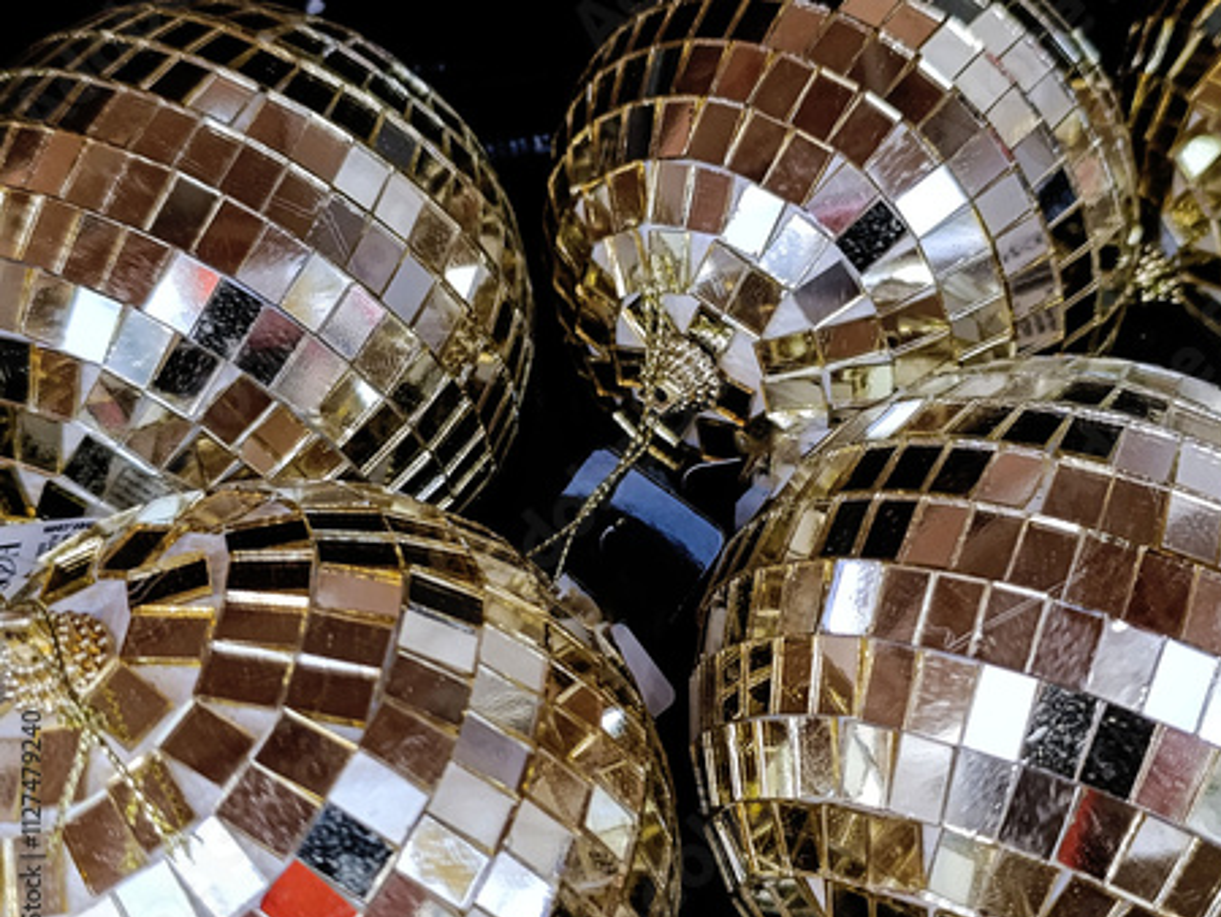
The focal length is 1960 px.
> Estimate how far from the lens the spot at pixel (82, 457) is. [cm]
Maybe 22.3 centimetres.
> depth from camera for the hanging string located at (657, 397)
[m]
0.239 metres, roughly.
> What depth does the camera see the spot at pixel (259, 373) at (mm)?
The camera is 222 millimetres from the spot at pixel (259, 373).
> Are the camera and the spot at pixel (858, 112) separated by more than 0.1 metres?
Yes.
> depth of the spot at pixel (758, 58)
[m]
Maybe 0.227 metres.
